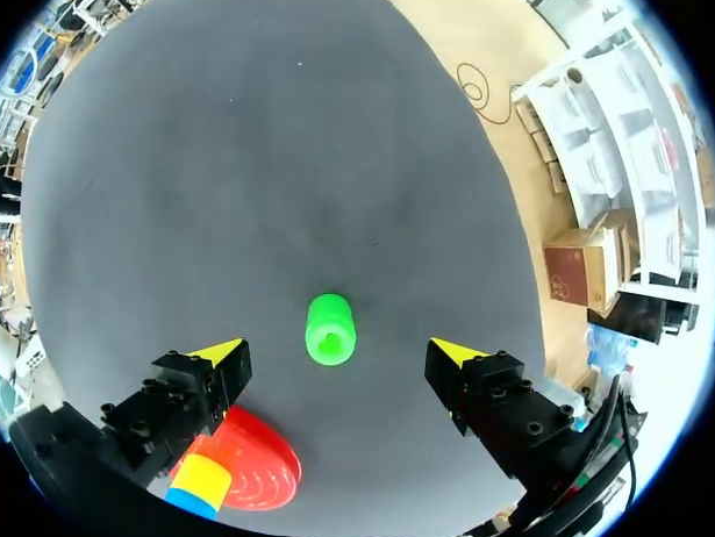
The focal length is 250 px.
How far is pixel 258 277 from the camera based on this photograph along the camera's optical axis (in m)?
0.154

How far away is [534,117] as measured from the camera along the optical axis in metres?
0.935

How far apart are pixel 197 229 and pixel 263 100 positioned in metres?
0.107

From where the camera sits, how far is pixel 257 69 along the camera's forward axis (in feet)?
0.446

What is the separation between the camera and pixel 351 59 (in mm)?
143

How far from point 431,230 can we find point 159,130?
0.774ft

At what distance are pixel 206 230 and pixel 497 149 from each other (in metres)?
1.240

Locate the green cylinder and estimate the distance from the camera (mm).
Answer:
(328, 328), 110 mm

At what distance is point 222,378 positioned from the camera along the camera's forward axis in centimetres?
7.4

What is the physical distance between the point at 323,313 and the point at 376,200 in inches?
3.15

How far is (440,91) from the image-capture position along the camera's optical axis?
15.2 cm

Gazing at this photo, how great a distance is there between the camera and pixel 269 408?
16.3cm

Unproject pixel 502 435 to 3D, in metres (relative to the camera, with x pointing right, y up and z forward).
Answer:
(0.041, -0.047, 0.047)

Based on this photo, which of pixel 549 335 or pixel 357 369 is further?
pixel 549 335

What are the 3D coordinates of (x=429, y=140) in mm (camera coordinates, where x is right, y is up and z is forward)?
(53, 92, 156)

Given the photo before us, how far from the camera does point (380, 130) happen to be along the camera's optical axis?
0.498 ft

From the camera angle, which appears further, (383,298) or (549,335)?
(549,335)
